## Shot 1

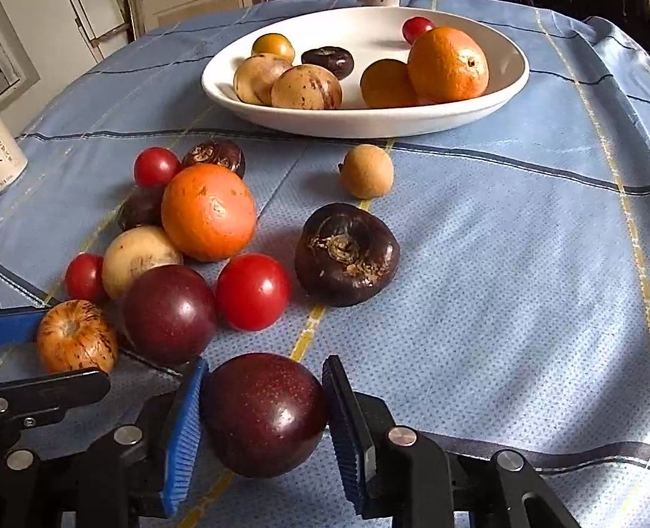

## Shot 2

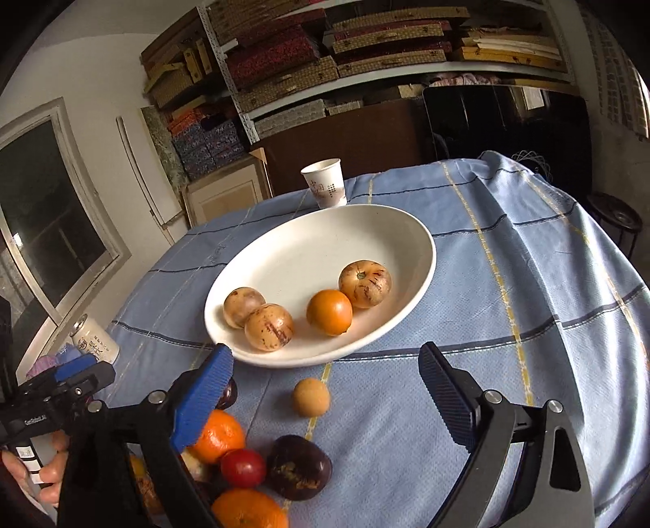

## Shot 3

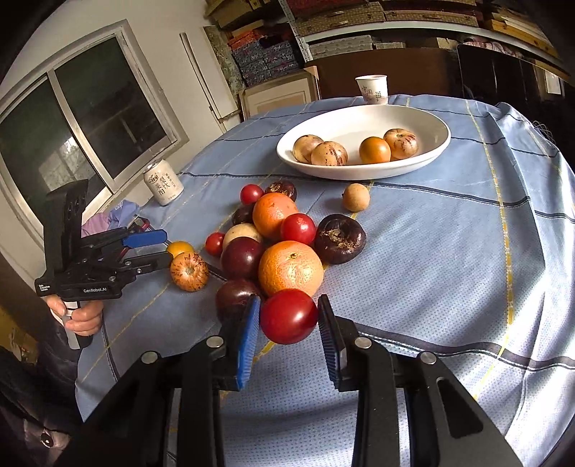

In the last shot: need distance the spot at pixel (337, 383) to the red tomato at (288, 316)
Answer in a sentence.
The vector from the spot at pixel (337, 383) to the red tomato at (288, 316) has a length of 4.1 cm.
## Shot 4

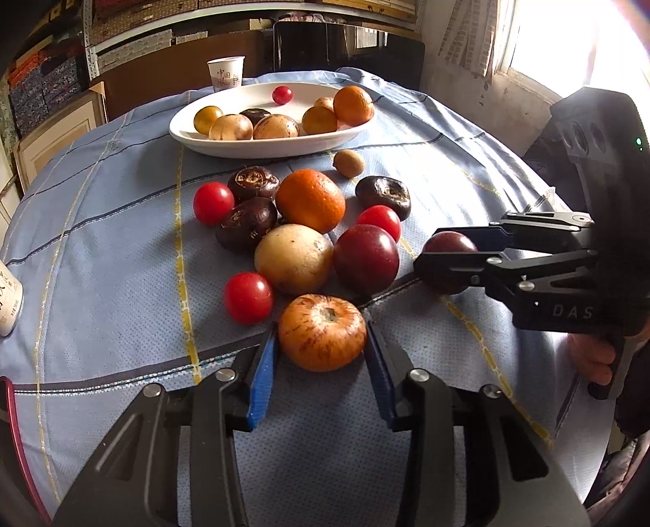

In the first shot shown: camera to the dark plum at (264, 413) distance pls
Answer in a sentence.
Looking through the camera, the dark plum at (264, 413) is about 9.3 cm away.
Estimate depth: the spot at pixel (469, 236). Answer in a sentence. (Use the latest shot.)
As far as I can tell, the spot at pixel (469, 236) is 15.1 cm from the camera.
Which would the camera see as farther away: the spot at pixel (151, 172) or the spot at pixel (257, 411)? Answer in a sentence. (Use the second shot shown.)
Comparing how far the spot at pixel (151, 172) and the spot at pixel (257, 411) are from the camera, the farther is the spot at pixel (151, 172).
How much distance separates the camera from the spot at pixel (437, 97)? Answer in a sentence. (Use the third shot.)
Along the camera's viewing axis, the spot at pixel (437, 97) is 36.7 cm out.
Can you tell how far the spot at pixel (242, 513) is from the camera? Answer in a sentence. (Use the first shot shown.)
The depth at the spot at pixel (242, 513) is 10.2 cm.
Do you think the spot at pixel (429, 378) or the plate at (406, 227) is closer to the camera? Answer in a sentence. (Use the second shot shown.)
From the camera's viewpoint, the closer of the spot at pixel (429, 378) and the plate at (406, 227) is the spot at pixel (429, 378).
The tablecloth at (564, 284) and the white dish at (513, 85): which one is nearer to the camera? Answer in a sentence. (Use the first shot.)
Of the tablecloth at (564, 284) and the white dish at (513, 85), the camera is closer to the tablecloth.
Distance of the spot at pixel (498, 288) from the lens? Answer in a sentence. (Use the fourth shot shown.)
The spot at pixel (498, 288) appears at a camera distance of 9.5 cm.
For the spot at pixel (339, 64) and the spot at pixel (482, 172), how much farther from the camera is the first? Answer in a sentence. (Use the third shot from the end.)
The spot at pixel (339, 64) sits deeper in the scene than the spot at pixel (482, 172), by 48.7 cm.
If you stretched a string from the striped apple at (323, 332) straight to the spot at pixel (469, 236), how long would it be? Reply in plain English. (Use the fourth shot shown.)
Straight-line distance, the striped apple at (323, 332) to the spot at pixel (469, 236): 12.4 cm.
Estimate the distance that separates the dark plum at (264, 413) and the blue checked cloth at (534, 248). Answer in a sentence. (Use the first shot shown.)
The Euclidean distance from the dark plum at (264, 413) to the blue checked cloth at (534, 248) measures 14.3 cm.
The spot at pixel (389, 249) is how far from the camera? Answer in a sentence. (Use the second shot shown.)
Looking through the camera, the spot at pixel (389, 249) is about 28.3 cm away.
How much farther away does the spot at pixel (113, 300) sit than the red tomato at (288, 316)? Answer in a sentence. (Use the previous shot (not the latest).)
From the camera, the spot at pixel (113, 300) is more distant than the red tomato at (288, 316) by 15.4 cm.
